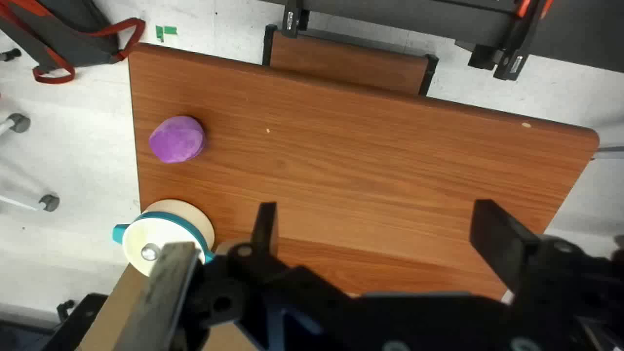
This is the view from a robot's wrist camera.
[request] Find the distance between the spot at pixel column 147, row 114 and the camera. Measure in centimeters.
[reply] approximately 47.9 cm
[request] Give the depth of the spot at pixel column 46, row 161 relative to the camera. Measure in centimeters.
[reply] approximately 138.6 cm
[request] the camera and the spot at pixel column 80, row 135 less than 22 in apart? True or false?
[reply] false
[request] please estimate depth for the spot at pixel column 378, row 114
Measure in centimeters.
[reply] approximately 45.6 cm
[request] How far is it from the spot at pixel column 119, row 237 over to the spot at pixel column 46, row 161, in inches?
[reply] approximately 44.6 in
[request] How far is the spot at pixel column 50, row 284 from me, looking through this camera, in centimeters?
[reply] approximately 174.0 cm
